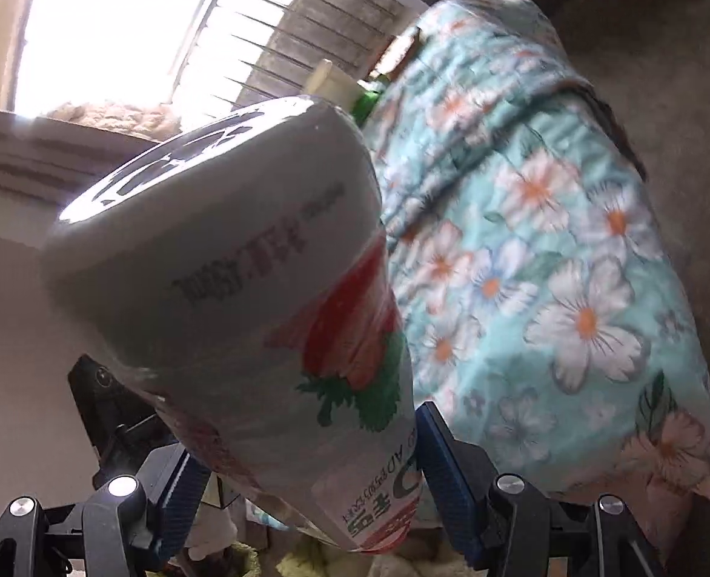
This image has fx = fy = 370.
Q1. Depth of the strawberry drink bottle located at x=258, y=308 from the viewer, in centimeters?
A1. It's roughly 5.3cm from the lens.

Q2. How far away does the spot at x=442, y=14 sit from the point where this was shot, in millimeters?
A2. 399mm or so.

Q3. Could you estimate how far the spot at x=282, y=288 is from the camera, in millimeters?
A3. It's roughly 54mm from the lens.

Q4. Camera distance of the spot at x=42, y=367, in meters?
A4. I'd say 1.330m.

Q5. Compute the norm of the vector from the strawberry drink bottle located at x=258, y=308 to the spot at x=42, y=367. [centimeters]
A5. 201.2cm or so.

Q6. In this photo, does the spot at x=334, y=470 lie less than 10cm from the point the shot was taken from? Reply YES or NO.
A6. YES

